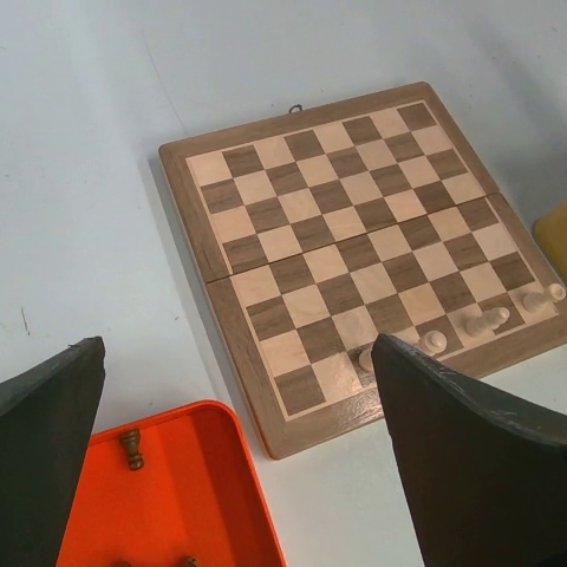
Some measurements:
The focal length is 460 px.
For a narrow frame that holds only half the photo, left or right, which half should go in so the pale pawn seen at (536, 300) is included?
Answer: right
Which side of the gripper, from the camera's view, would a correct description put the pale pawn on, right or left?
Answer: right
